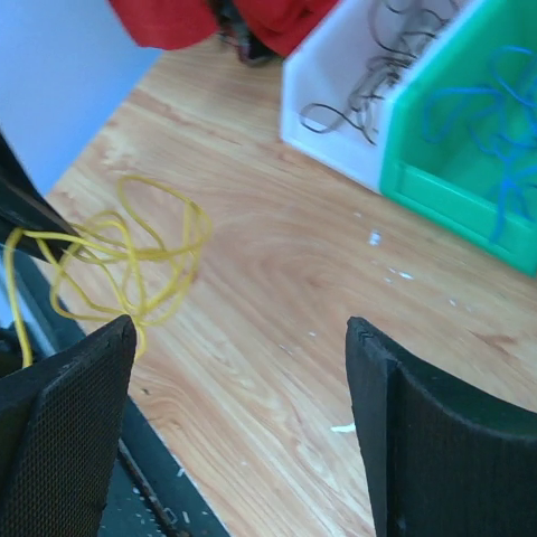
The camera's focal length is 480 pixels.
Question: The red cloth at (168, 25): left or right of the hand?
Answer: left

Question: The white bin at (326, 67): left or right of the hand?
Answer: right

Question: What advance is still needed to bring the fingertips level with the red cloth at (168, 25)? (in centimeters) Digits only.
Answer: 31.7

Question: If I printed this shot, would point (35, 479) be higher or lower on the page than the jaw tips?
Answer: lower

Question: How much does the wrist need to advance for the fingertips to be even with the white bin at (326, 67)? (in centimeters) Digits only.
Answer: 30.1

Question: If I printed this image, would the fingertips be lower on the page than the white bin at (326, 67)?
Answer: yes

